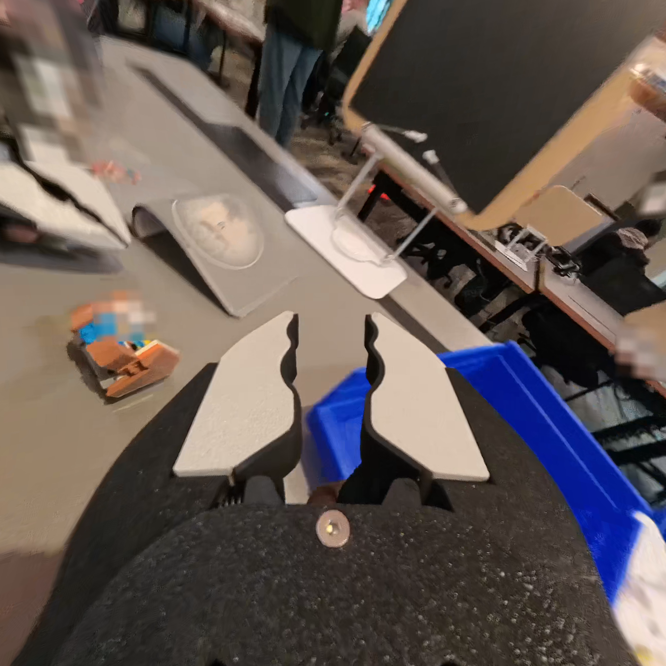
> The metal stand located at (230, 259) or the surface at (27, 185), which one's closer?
surface at (27, 185)
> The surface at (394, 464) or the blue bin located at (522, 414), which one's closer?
surface at (394, 464)
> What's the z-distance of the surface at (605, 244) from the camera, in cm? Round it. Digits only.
189
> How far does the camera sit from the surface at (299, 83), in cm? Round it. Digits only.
196
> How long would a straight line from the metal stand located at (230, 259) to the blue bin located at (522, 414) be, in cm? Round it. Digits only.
42
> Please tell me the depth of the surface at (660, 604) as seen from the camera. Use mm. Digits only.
270
